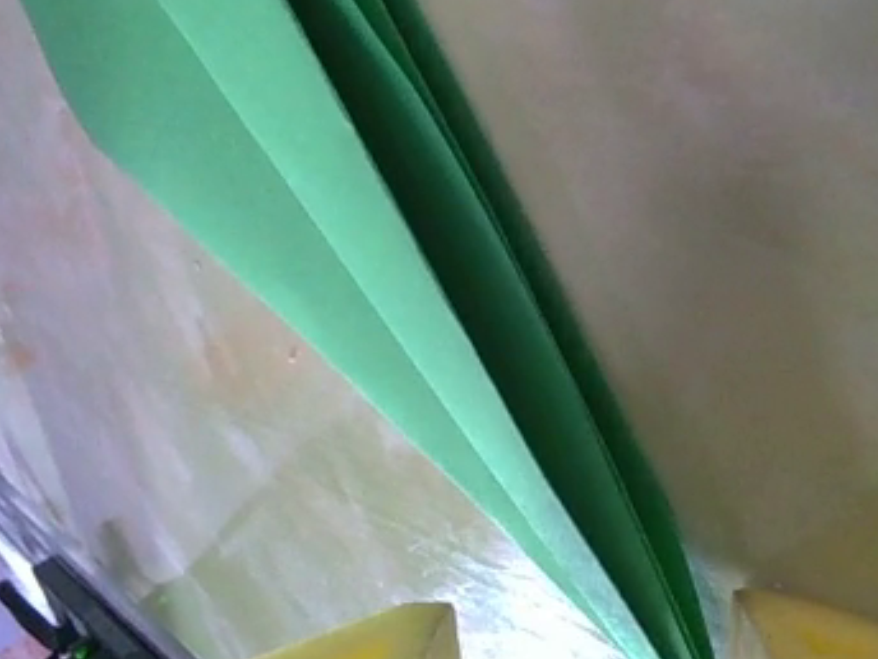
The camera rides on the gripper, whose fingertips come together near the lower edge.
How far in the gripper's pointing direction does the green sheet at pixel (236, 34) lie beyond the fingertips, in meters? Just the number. 0.040
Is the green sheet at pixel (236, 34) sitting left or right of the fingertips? left
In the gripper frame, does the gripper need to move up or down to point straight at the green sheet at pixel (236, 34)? up
